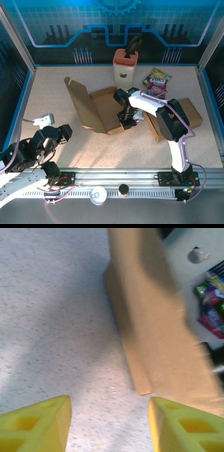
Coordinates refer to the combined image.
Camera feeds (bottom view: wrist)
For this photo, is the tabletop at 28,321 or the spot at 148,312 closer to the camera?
the spot at 148,312
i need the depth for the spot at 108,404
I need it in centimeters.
33.6 centimeters
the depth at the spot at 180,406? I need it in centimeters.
7.8 centimeters
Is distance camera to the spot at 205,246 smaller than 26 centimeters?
no
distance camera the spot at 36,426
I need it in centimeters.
6.2 centimeters
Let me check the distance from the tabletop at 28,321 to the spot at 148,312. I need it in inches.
8.6 inches
